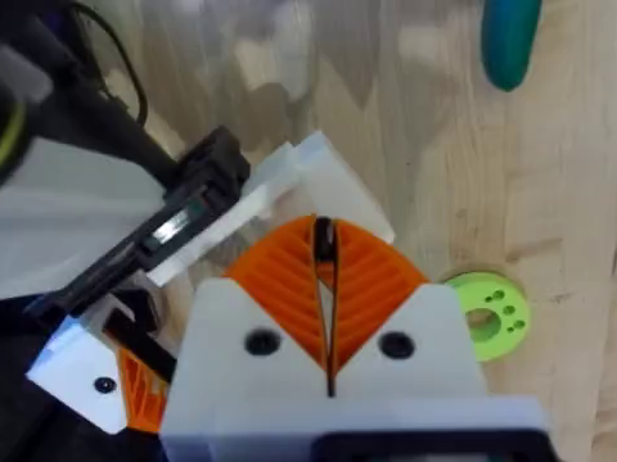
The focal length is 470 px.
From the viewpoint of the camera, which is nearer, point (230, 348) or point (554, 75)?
point (230, 348)

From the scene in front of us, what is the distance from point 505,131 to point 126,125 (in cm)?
27.2

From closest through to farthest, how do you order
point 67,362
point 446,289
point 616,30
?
point 446,289 < point 67,362 < point 616,30

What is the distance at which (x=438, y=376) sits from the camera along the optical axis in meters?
0.130

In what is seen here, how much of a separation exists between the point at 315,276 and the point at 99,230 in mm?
75

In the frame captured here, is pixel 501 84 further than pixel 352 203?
Yes

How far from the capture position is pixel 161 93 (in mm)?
347

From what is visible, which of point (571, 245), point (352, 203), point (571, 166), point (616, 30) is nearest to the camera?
point (352, 203)

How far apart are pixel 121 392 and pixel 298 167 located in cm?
14.3

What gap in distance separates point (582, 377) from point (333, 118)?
1.146 feet

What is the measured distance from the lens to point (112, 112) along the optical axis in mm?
179

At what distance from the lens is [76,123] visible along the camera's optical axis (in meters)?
0.161

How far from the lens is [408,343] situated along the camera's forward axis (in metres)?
0.143

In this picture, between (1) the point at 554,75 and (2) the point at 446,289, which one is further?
(1) the point at 554,75

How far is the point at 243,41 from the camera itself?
12.86 inches

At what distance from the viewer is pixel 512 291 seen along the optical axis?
38.7 cm

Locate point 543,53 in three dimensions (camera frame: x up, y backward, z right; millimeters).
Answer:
(122, -318, 161)

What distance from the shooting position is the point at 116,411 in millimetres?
234

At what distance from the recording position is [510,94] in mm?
332

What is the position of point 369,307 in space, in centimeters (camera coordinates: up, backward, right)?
(-2.7, -16.3, 2.1)

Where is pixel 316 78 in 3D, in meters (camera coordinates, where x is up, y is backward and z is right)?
(0.109, -0.335, 0.006)

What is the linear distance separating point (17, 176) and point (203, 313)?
2.52 inches

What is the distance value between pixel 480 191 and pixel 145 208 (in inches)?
11.01
